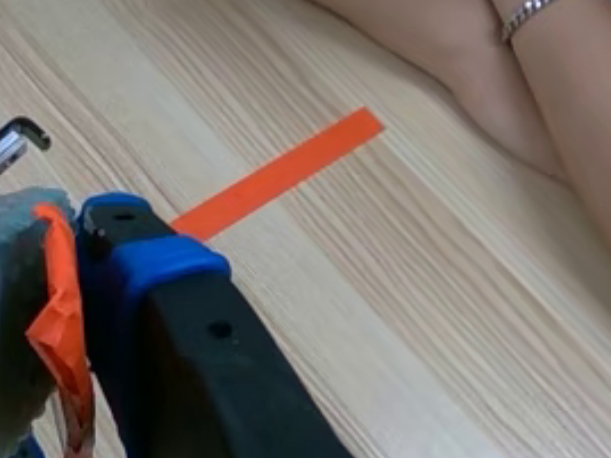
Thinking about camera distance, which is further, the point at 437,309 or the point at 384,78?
the point at 384,78

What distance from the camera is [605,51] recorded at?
497 mm

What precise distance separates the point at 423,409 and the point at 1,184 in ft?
0.827

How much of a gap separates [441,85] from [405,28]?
1.75 inches

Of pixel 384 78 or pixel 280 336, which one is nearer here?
pixel 280 336

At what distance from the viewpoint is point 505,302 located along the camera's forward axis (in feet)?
1.648

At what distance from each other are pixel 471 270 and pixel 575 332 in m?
0.062

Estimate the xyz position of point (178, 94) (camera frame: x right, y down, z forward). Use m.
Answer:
(-0.076, -0.081, 0.525)

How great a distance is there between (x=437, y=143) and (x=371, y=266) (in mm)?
96

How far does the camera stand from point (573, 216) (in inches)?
21.18

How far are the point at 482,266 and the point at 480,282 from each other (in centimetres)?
1.0

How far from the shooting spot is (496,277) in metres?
0.508

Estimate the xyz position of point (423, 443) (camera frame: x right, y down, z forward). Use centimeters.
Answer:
(5.7, 10.5, 45.4)

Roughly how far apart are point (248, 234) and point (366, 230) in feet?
0.219

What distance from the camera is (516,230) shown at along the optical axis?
52.6 cm

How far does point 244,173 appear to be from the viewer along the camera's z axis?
50.8 cm

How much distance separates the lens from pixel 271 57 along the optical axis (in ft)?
1.810

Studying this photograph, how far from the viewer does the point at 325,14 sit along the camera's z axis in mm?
576

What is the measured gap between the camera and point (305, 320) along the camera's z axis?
1.548ft

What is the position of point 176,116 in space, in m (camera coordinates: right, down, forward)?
(-0.076, -0.066, 0.517)
